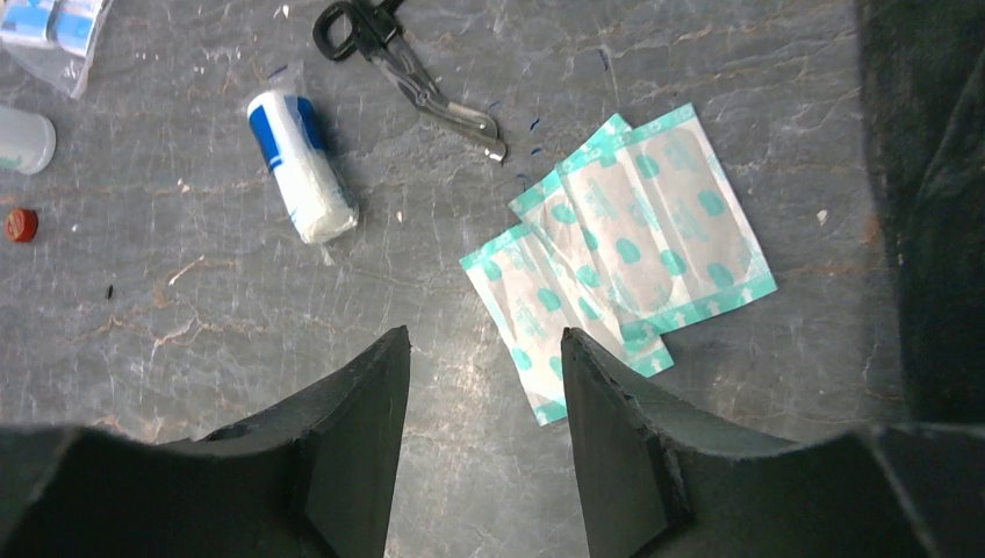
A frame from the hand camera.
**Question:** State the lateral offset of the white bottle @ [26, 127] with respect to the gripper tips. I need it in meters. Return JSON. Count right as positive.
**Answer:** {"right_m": -0.332}

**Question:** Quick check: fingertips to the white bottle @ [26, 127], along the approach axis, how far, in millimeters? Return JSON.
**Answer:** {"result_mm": 230}

